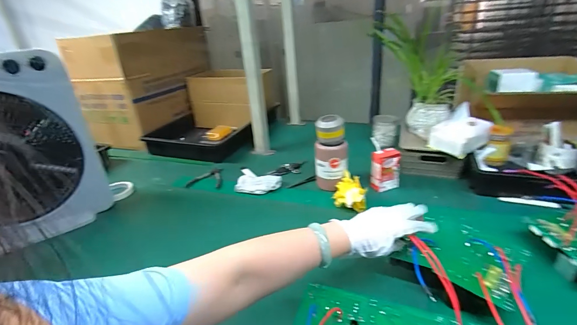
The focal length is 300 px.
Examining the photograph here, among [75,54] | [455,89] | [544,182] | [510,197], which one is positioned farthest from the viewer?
[75,54]

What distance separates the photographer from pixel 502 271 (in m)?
0.49

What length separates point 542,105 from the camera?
86.2cm

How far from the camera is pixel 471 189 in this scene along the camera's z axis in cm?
81.2

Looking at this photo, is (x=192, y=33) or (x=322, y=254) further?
(x=192, y=33)

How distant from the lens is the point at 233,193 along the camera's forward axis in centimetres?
85.7

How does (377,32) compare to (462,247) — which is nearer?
(462,247)

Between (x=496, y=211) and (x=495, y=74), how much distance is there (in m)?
0.53

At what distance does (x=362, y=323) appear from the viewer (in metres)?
0.43

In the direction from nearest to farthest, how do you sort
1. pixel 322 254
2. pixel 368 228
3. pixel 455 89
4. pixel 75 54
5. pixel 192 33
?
pixel 322 254, pixel 368 228, pixel 455 89, pixel 75 54, pixel 192 33

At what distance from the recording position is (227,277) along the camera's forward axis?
37.1 cm

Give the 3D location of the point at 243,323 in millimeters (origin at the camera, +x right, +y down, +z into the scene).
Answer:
(-72, 258, 484)

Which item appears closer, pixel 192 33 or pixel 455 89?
pixel 455 89

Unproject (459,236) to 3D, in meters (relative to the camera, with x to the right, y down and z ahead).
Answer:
(0.319, 0.137, 0.562)

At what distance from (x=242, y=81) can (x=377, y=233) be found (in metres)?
0.89

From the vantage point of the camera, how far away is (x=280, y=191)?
2.787 feet

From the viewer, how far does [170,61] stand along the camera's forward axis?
1169mm

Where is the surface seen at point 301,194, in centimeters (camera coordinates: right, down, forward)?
(3.7, 8.8, 84.2)

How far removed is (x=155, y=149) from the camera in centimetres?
117.5

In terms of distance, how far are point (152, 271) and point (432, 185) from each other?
2.517 feet

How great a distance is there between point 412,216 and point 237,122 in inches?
35.88

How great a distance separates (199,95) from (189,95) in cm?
5.3

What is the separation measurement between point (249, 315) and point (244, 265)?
0.17m
